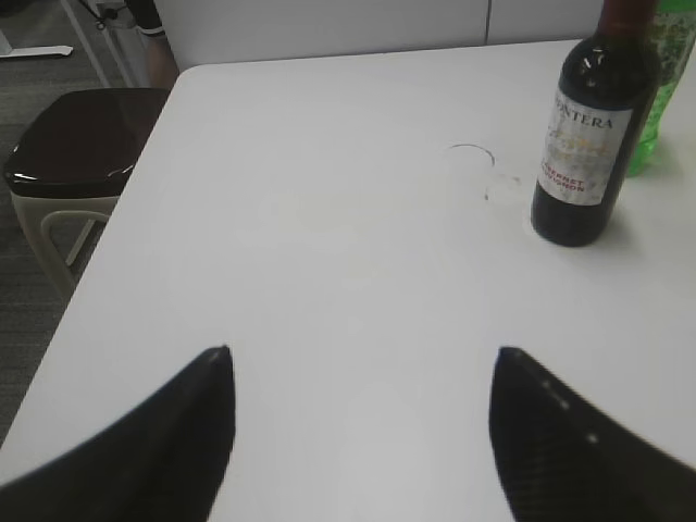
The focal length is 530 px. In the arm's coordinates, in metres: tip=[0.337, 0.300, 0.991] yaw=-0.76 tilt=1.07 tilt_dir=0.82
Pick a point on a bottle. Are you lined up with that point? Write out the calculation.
Bottle: pixel (610, 73)
Spot straight below the gripper: below the picture
Offset right in the picture ~ 0.151 m
Offset up in the picture ~ 0.240 m
Picture right, in the arm's axes = (cos(yaw), sin(yaw)) = (cos(-0.76), sin(-0.76)) = (0.725, -0.689)
Picture up, in the arm's axes = (-sin(yaw), cos(yaw)) = (0.689, 0.725)
Move = offset right * picture right + offset up * picture up = 0.151 * (0.725, -0.689) + 0.240 * (0.689, 0.725) = (0.275, 0.070) m
Target = tip + move = (0.337, 0.300) + (0.275, 0.070) = (0.612, 0.370) m
Length of the move = sqrt(0.275**2 + 0.070**2) = 0.284 m
Lined up (within 0.02 m)? 0.284 >= 0.02, so no
